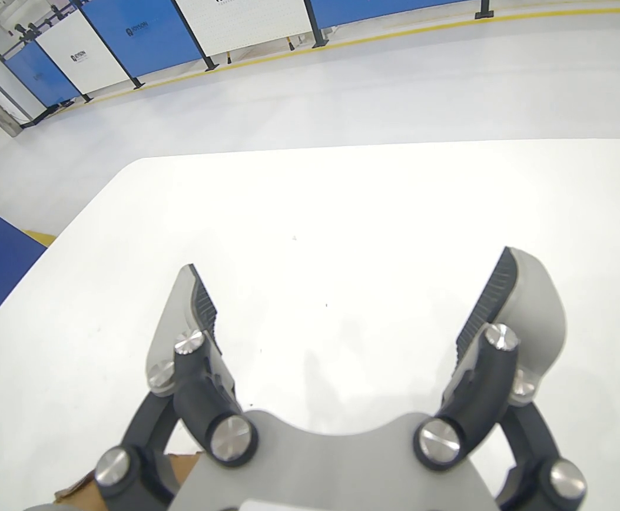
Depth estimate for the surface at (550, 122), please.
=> It's about 1226 millimetres away.
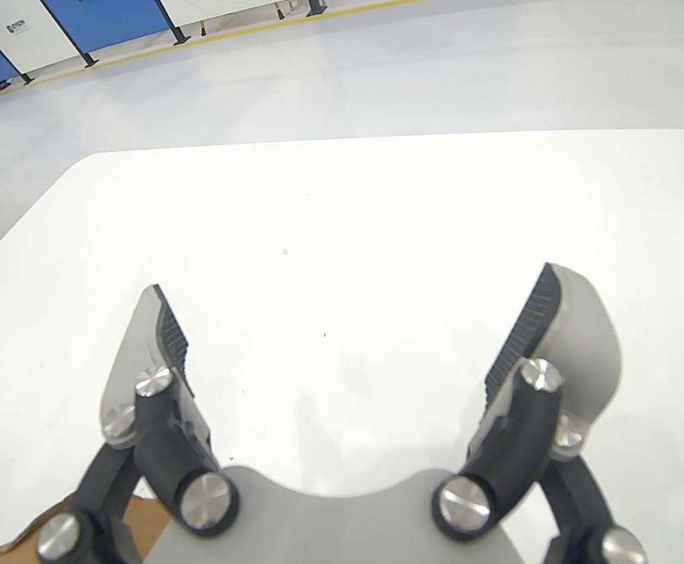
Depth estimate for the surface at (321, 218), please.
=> It's about 369 millimetres away.
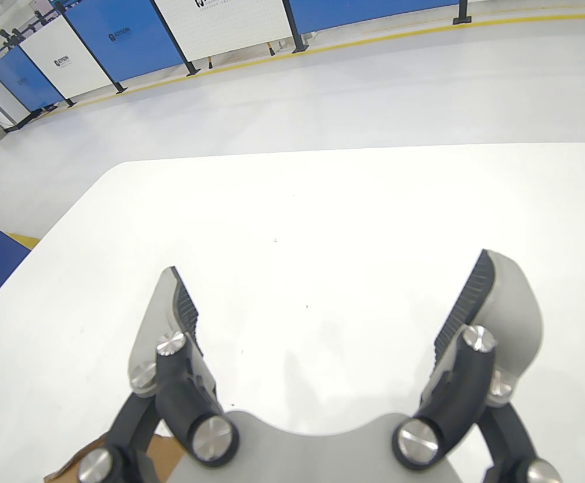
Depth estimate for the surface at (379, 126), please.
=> It's about 1645 millimetres away.
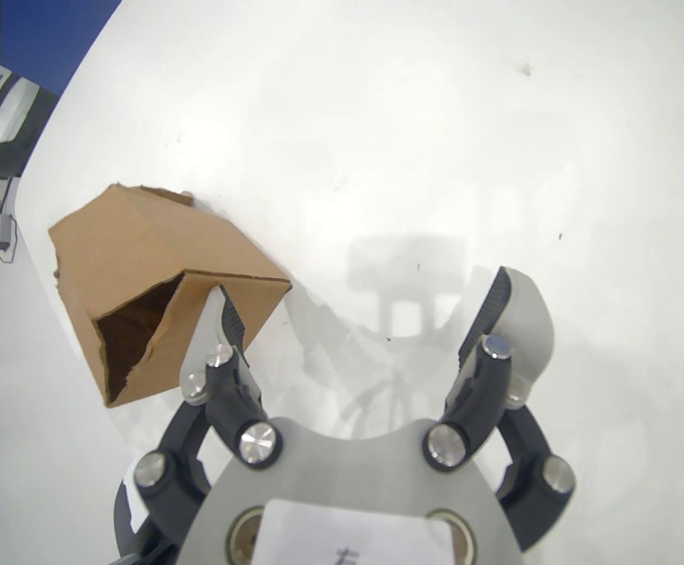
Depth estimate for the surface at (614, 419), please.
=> It's about 123 millimetres away.
